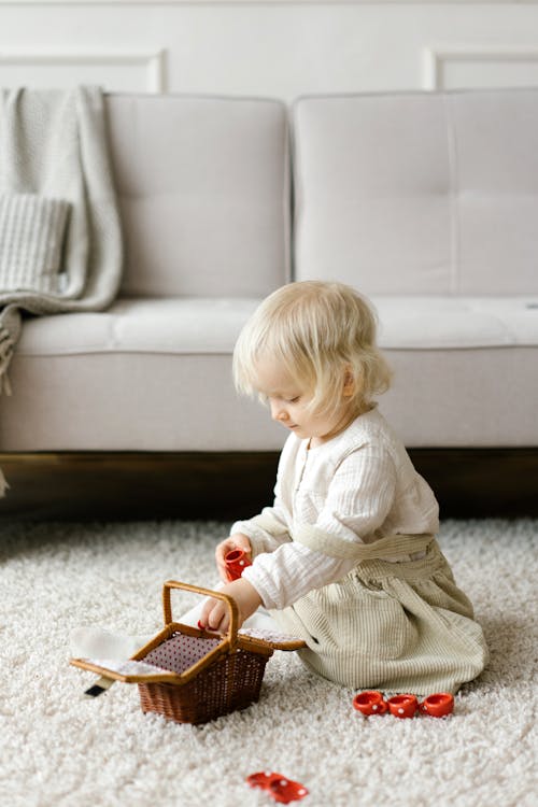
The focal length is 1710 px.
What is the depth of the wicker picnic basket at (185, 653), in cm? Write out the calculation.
Endpoints: (71, 663), (303, 643)
Physical span ≈ 24.6 cm
Span in pixels = √((303 - 71)² + (663 - 643)²) = 233 px
Depth = focal length × physical span / span in pixels = 1710 × 24.6 / 233 = 180.5 cm
